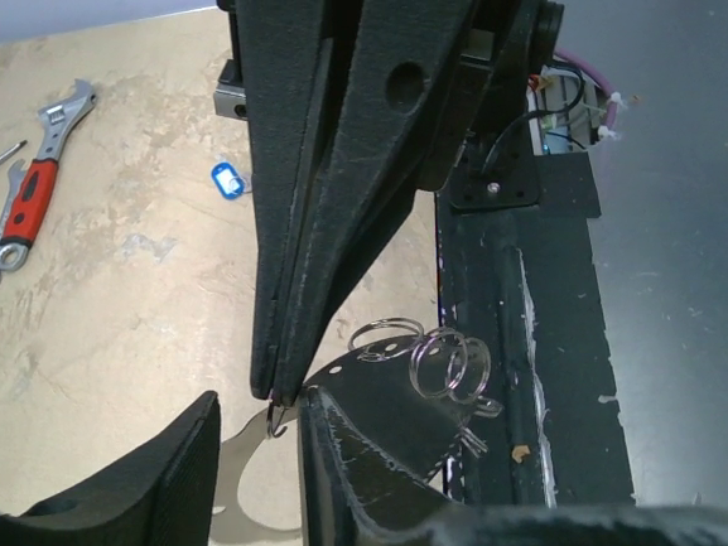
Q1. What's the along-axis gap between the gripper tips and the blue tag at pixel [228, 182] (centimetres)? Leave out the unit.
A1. 35.7

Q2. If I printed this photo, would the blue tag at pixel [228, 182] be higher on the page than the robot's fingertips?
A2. yes

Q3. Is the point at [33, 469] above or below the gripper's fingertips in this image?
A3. below

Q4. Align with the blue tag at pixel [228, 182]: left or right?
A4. left

